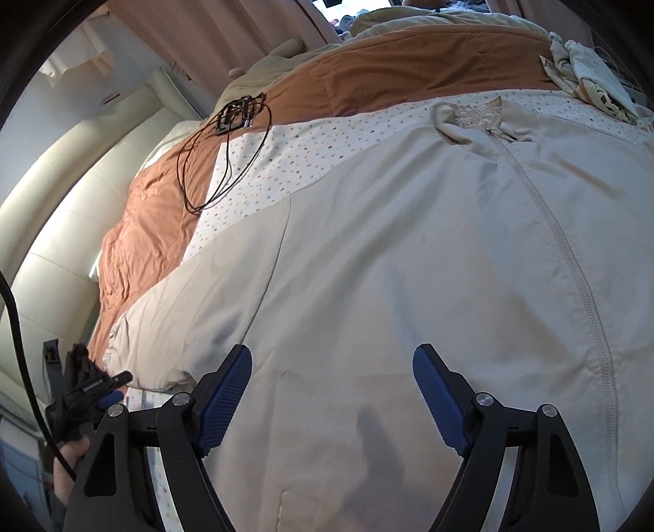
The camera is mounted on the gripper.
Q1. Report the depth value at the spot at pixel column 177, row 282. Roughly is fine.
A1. 16 inches

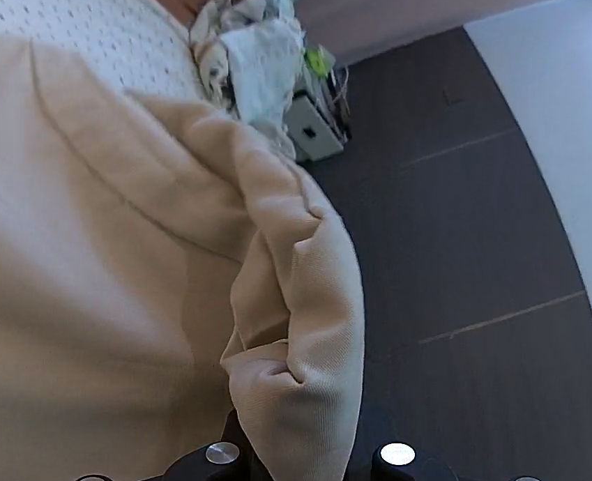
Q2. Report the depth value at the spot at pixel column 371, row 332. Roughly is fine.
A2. 63 inches

